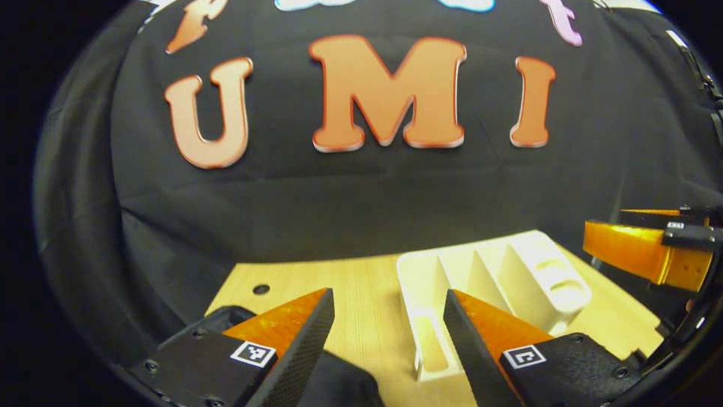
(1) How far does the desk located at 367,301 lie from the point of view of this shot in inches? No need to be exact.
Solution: about 23 inches
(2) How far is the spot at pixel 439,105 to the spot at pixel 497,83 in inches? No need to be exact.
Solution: about 8 inches
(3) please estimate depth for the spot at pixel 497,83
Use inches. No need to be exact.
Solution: about 19 inches
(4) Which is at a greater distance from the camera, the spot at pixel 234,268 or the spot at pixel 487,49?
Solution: the spot at pixel 234,268
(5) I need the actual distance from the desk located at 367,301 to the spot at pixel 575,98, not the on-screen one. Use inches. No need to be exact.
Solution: about 38 inches
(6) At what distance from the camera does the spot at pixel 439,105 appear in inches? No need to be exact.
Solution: about 20 inches
